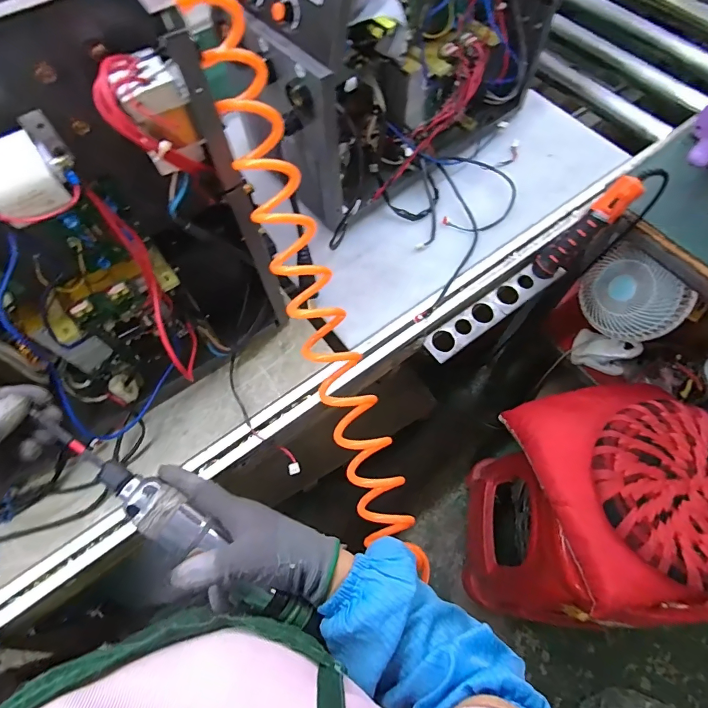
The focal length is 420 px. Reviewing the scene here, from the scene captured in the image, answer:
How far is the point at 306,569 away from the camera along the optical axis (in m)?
0.344

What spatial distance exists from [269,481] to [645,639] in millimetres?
1054

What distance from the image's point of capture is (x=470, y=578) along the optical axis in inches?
42.35

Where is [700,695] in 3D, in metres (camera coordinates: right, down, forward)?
(0.852, 0.838, 1.025)

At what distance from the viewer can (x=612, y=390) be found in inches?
34.16

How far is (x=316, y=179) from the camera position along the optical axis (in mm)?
666

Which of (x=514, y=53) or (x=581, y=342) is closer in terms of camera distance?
(x=514, y=53)

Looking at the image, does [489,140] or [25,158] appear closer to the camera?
[25,158]

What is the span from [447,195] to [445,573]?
38.91 inches

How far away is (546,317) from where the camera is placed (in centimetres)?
109.3

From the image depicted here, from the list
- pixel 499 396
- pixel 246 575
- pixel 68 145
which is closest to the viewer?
pixel 246 575

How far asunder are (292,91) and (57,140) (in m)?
0.295

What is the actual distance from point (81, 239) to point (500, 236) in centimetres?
63.7

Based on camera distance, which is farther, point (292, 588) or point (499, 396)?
point (499, 396)

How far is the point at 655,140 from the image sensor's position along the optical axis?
839 mm

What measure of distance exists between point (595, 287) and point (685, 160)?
26.5 centimetres

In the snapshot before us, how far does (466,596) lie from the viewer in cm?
112.3

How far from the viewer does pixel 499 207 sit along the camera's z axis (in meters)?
0.770

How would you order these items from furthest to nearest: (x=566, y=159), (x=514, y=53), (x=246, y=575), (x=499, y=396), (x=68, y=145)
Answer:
1. (x=499, y=396)
2. (x=566, y=159)
3. (x=514, y=53)
4. (x=68, y=145)
5. (x=246, y=575)

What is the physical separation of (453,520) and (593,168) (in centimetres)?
94.2

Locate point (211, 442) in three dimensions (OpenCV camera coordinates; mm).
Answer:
(-206, 129, 604)

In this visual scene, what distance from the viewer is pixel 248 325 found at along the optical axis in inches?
24.92

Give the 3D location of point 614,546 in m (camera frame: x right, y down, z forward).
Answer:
(0.410, 0.303, 0.656)
